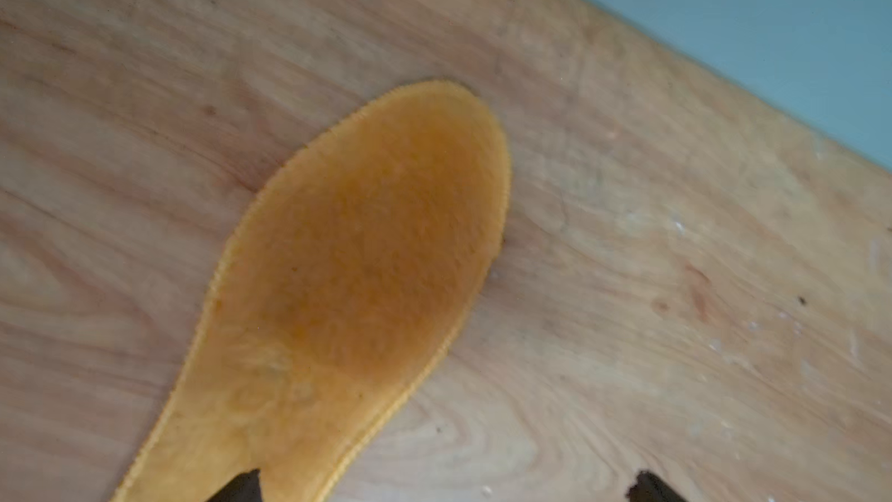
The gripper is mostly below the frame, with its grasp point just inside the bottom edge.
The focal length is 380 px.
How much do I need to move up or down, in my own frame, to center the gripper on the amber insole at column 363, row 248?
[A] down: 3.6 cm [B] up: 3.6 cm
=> [B]
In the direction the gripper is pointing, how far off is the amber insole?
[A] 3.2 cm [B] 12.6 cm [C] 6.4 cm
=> [C]
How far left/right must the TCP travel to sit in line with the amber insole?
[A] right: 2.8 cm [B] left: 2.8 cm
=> [B]
